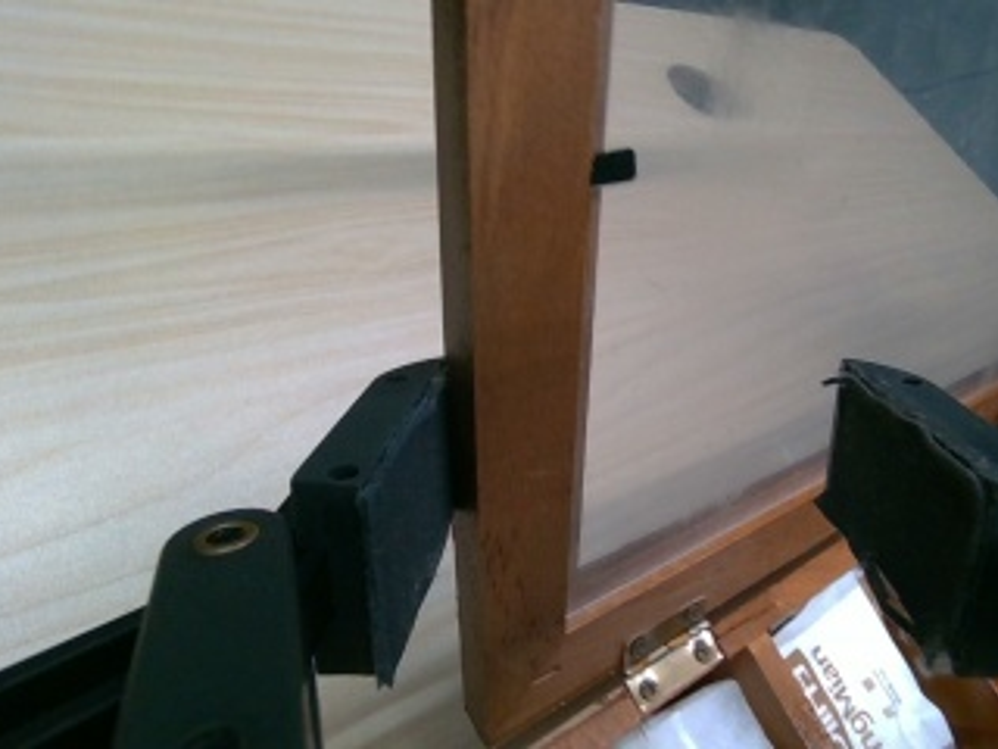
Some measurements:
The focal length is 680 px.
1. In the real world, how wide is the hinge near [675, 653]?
1.3 cm.
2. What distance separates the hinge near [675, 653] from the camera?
14.5 cm.
